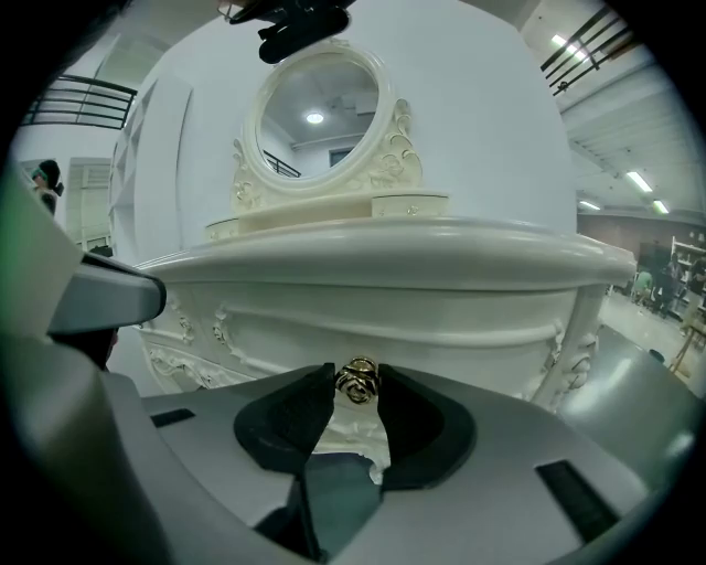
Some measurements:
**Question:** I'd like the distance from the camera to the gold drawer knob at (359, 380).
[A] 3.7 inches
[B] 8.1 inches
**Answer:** [A] 3.7 inches

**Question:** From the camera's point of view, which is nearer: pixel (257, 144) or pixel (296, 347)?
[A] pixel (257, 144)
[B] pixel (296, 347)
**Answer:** [B] pixel (296, 347)

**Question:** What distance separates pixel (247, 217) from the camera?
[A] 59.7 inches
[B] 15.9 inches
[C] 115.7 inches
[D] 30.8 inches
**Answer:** [B] 15.9 inches

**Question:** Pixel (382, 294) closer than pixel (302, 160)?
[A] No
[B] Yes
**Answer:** [B] Yes

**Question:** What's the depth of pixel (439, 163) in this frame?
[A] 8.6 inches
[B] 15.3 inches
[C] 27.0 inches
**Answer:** [B] 15.3 inches

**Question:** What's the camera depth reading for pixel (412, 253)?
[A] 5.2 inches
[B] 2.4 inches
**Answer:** [B] 2.4 inches

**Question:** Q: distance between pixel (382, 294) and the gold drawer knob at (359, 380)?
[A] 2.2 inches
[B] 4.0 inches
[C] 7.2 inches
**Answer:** [A] 2.2 inches

